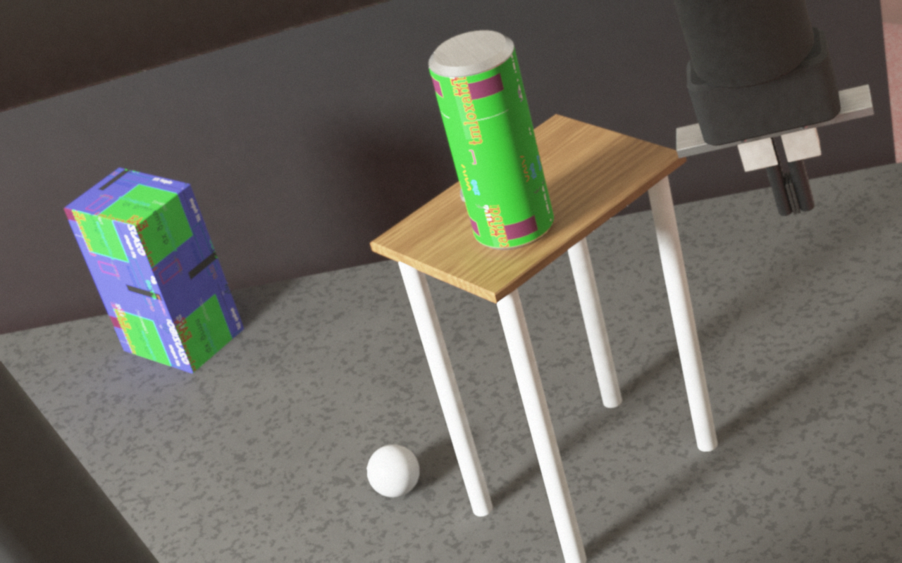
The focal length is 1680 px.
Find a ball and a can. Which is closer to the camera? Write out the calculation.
Ball: pixel (393, 471), depth ~ 126.6 cm
Can: pixel (492, 138), depth ~ 102.1 cm
Comparison: 102.1 < 126.6
Answer: can
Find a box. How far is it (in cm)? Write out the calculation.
Location: (156, 268)
Endpoints: (115, 170), (199, 367)
Apparent size = sqrt((199 - 115)**2 + (367 - 170)**2) = 214 px
Actual size ~ 19.0 cm
Distance from the camera = focal length * actual size / apparent size = 1680 * 19.0 / 214 = 149.2 cm
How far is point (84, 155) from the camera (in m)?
1.757
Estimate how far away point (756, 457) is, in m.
1.234
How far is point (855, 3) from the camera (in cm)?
165.4
